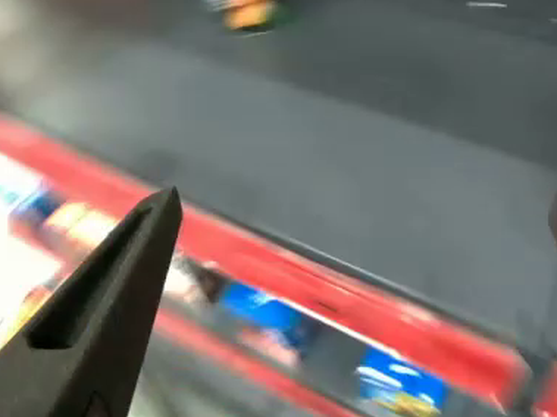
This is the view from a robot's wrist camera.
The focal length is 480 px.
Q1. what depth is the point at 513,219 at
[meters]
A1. 0.307 m

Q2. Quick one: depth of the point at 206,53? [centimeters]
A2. 44.9 cm

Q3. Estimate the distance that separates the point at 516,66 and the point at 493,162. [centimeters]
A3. 11.2 cm

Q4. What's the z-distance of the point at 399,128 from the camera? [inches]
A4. 14.5 in

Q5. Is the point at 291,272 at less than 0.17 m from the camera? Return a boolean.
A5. False

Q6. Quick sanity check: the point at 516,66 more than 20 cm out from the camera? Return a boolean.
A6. True

